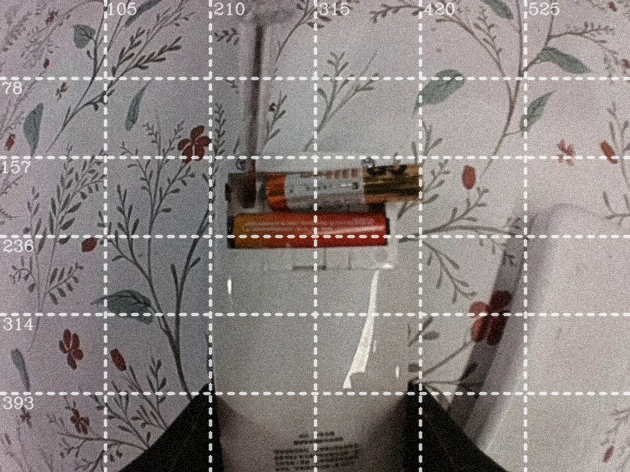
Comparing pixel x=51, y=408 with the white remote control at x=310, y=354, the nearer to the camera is the white remote control at x=310, y=354.
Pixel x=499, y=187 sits 4 in from the camera.
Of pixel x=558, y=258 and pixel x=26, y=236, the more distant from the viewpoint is pixel x=26, y=236.
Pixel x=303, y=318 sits 3 in from the camera.
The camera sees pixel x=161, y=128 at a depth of 5 in.
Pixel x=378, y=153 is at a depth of 4 in.
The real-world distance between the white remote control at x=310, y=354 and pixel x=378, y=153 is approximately 3 in.
